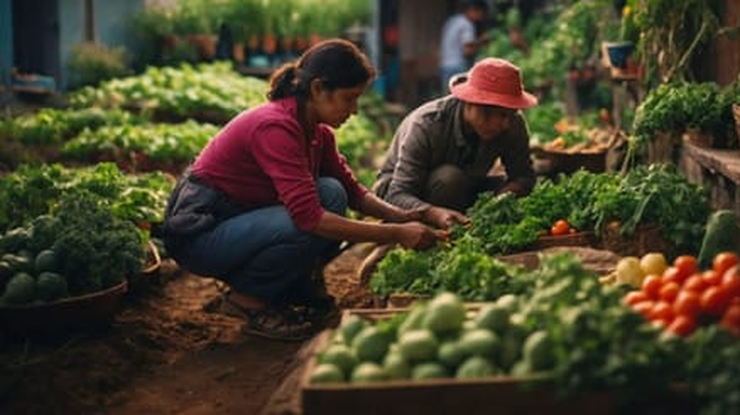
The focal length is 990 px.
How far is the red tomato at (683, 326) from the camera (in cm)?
347.7
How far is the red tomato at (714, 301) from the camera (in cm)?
353.5
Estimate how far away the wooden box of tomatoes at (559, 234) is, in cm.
547.3
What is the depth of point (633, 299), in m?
3.82
